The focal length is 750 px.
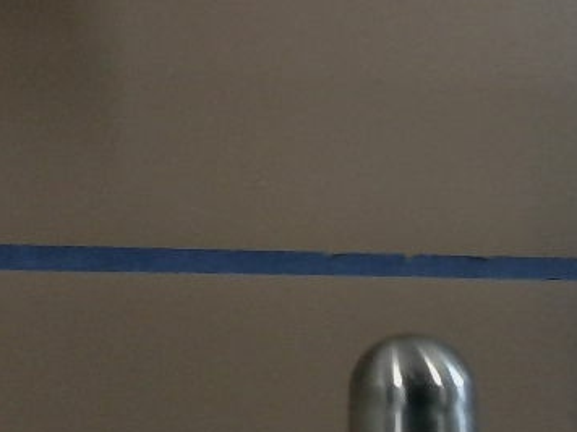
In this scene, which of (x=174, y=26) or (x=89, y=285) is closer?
(x=89, y=285)

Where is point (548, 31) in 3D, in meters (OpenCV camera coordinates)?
(0.121, -0.086, 0.340)

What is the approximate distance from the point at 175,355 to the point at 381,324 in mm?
81

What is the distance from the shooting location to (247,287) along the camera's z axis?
30.2 centimetres

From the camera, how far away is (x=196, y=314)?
0.978 feet

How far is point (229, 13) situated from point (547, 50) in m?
0.15

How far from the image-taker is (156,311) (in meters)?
0.30

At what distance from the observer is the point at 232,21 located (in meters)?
0.33

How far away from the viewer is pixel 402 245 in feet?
1.02

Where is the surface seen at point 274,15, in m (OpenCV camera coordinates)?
(-0.006, -0.088, 0.328)

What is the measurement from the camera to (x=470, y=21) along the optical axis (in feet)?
1.10

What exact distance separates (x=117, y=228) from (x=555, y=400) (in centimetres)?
18.8

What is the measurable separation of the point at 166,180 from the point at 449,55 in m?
0.14

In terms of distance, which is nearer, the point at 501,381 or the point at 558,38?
the point at 501,381

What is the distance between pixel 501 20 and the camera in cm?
33.8

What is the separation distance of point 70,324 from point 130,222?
0.04 metres

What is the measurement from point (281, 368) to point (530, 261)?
0.373 ft

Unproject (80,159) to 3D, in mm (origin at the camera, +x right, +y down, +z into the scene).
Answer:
(-82, -23, 307)

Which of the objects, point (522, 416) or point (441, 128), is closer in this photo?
point (522, 416)

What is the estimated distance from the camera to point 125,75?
31.6cm

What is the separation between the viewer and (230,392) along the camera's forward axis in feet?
0.96
